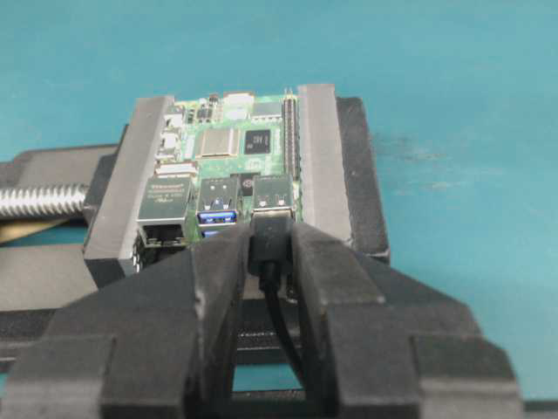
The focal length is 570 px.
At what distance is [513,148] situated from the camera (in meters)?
0.307

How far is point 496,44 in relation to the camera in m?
0.392

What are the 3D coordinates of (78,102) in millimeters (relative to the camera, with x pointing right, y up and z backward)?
(-137, 80, -394)

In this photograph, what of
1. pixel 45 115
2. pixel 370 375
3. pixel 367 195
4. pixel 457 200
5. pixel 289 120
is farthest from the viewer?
pixel 45 115

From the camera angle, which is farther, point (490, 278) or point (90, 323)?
point (490, 278)

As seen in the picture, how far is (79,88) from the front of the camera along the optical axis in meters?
0.410

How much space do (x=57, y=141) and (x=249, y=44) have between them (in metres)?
0.162

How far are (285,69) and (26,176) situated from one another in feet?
0.639

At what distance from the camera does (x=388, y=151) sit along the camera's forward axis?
0.316 meters

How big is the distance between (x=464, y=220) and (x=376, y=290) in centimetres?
19.4

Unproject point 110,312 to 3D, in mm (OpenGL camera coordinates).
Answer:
(-24, -14, -82)

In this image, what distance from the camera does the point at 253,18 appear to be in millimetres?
468

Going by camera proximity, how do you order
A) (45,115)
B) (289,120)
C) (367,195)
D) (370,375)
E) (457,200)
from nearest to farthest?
(370,375), (367,195), (289,120), (457,200), (45,115)

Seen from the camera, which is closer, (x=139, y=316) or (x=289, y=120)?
(x=139, y=316)

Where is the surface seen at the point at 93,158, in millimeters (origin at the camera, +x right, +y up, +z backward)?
(-91, 29, -281)

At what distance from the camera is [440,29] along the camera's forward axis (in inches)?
16.47

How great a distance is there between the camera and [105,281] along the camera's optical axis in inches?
7.92

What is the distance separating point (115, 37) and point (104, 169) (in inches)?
10.75

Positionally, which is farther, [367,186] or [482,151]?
[482,151]

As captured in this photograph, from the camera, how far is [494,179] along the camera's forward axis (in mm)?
291

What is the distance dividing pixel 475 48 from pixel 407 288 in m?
0.347

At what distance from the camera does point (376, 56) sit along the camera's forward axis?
15.67 inches

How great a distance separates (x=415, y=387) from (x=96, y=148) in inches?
9.96
